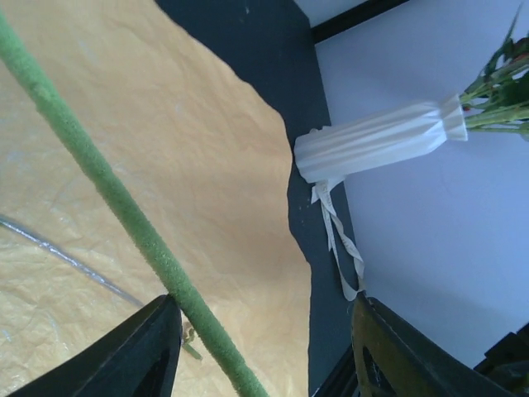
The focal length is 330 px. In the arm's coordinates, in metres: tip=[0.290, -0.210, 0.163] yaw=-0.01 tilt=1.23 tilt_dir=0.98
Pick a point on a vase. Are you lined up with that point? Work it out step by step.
Vase: at (408, 131)
Going straight down, the gripper lands at: (25, 330)
Offset right in the image ~ 0.314 m
Offset up in the image ~ 0.268 m
Image right, in the arm's axes = (cos(yaw), sin(yaw)) = (cos(-0.01), sin(-0.01)) = (1.000, -0.010)
Image up, in the arm's axes = (-sin(yaw), cos(yaw)) = (0.010, 1.000)
Move = offset right * image right + offset up * image up = 0.314 * (1.000, -0.010) + 0.268 * (0.010, 1.000) = (0.317, 0.265) m
Goal = tip + move = (0.290, -0.210) + (0.317, 0.265) = (0.607, 0.055) m
Length of the move = sqrt(0.317**2 + 0.265**2) = 0.413 m
Lined up (within 0.02 m)? 0.413 >= 0.02, so no
